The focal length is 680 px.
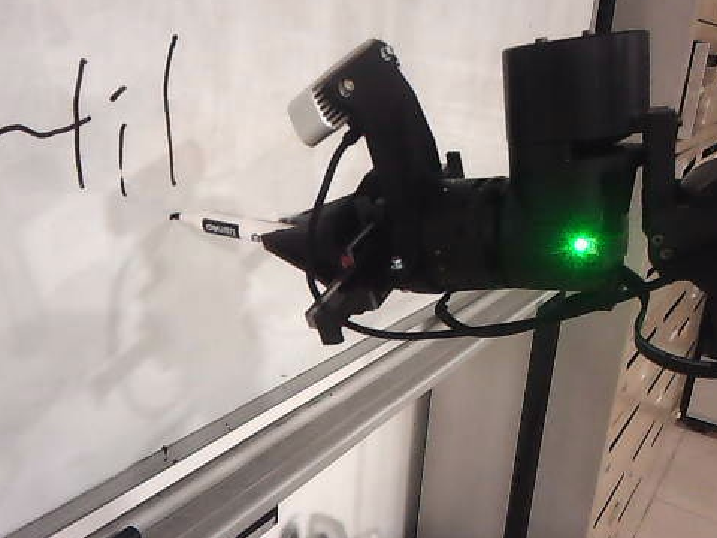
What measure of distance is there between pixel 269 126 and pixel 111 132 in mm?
133

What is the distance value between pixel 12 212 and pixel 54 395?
117mm

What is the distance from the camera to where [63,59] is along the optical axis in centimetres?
36.1

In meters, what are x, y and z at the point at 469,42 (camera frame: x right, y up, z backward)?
(0.117, 0.237, -0.715)

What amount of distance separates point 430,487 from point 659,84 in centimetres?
97.9

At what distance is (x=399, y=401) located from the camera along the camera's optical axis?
2.165 feet

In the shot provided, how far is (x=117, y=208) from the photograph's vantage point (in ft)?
1.352

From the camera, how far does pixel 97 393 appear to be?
0.438m

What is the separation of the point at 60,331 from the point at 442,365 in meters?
0.431

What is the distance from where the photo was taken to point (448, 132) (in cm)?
73.4

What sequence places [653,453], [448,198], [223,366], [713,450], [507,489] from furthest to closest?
1. [713,450]
2. [653,453]
3. [507,489]
4. [223,366]
5. [448,198]

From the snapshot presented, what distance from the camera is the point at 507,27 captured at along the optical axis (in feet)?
2.560

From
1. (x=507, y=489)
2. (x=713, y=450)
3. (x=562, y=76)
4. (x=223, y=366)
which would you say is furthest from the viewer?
(x=713, y=450)

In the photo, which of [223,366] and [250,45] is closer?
[250,45]

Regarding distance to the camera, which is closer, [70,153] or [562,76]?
[562,76]

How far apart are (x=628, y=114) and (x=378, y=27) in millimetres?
344

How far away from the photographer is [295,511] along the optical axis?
3.939 ft

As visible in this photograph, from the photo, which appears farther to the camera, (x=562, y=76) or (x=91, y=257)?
(x=91, y=257)

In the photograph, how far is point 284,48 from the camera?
0.492 meters

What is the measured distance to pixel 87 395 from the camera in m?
0.432

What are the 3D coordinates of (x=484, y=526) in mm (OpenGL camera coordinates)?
(269, -550, -1437)

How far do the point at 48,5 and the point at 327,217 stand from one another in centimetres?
17.5

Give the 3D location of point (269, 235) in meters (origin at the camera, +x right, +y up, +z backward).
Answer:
(-0.052, 0.020, -0.400)
